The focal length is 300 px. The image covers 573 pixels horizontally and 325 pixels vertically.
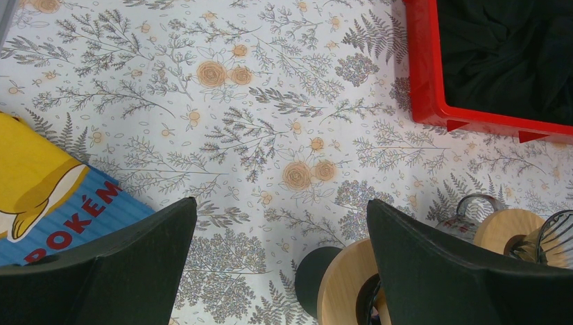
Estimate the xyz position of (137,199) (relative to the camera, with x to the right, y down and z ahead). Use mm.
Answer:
(-173, 43, 342)

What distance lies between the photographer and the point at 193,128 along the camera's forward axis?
1.270 ft

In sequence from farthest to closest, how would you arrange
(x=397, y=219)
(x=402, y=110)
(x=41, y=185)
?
1. (x=402, y=110)
2. (x=41, y=185)
3. (x=397, y=219)

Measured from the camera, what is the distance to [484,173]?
47.9 cm

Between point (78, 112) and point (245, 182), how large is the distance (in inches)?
8.64

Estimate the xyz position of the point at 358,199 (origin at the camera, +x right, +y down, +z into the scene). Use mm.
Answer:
(101, 52, 418)

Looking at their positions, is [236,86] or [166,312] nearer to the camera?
[166,312]

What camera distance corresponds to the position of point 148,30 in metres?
0.403

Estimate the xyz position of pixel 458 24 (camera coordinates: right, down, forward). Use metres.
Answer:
(0.257, -0.205, 0.443)

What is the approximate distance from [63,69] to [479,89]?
1.947 ft

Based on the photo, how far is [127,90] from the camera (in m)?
0.379

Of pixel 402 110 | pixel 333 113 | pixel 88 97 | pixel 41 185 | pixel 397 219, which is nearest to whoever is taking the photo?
pixel 397 219

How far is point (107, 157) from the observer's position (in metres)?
0.355

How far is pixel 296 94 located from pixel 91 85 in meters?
0.265

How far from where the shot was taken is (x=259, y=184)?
0.391 metres

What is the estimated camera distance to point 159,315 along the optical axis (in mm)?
108

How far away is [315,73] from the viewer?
44.8cm

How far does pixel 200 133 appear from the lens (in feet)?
1.272

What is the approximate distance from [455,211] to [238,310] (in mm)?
345

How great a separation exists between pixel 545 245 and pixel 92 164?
21.06 inches

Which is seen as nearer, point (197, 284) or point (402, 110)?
point (197, 284)

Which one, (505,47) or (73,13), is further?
(505,47)

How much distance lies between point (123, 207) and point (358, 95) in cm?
35.2
